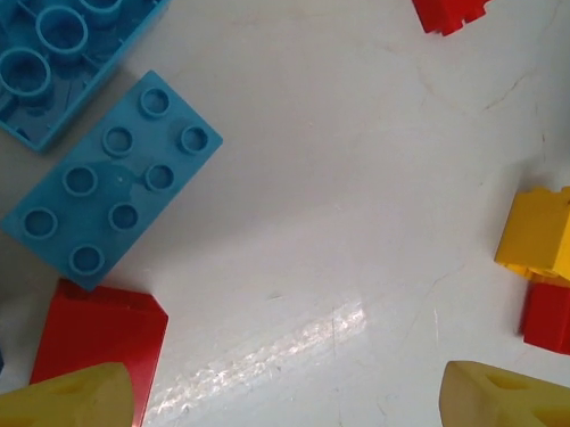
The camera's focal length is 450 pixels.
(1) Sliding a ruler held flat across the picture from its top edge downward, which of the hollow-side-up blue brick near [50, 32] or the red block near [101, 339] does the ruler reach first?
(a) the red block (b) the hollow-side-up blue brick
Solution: (b) the hollow-side-up blue brick
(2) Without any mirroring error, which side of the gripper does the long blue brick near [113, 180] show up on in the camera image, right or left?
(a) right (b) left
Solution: (b) left
